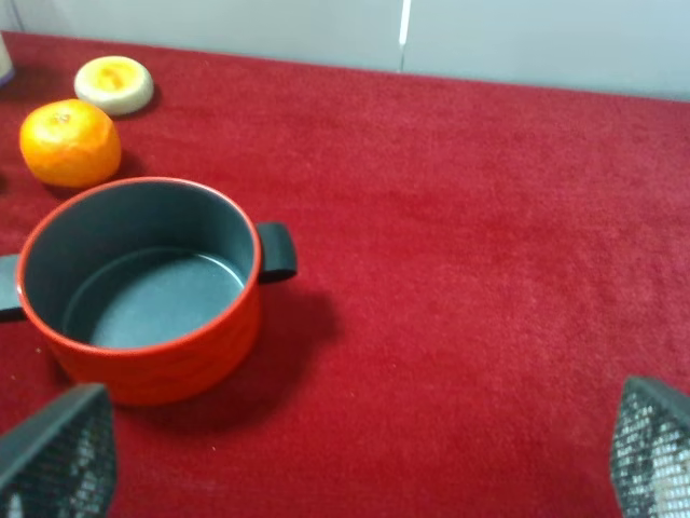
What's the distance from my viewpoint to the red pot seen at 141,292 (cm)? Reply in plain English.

Along the camera's viewing axis, the red pot seen at 141,292 is 47.3 centimetres out.

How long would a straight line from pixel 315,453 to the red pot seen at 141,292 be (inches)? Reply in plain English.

The straight-line distance between pixel 315,453 and the red pot seen at 141,292 is 6.8 inches.

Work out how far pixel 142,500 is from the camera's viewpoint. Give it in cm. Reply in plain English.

The z-distance from the camera to pixel 142,500 is 38.2 centimetres.

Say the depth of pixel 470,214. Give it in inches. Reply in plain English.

Pixel 470,214 lies at roughly 21.6 inches from the camera.

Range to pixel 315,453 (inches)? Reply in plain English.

From the lens, pixel 315,453 is about 15.9 inches away.

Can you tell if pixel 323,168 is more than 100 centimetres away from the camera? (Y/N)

N

